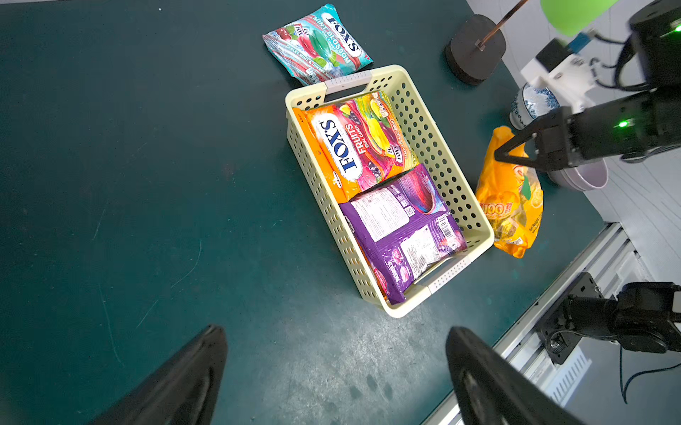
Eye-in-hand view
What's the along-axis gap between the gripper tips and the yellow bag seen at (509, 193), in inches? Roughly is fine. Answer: 11 inches.
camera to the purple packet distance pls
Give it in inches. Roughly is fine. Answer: 12 inches.
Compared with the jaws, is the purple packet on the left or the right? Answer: Right.
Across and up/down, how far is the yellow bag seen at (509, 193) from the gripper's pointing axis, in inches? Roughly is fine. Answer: Right: 11 inches, down: 3 inches.
